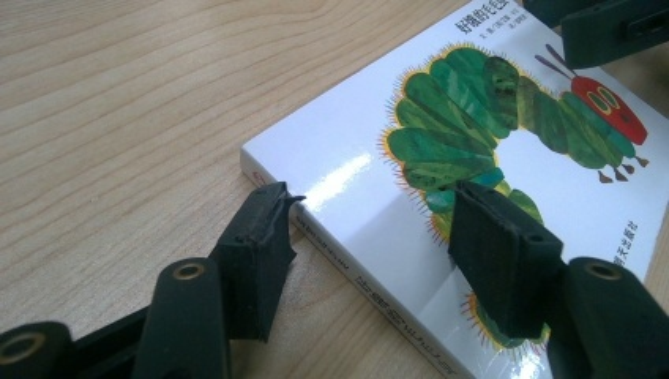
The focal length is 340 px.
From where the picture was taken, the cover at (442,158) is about 0.110 meters away.
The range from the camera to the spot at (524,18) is 0.184 meters.
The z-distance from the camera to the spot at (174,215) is 0.109 meters.
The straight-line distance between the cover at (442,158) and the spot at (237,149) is 0.072 meters.
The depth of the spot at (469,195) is 0.085 meters.
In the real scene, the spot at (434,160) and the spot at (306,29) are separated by 0.096 meters, point to point.
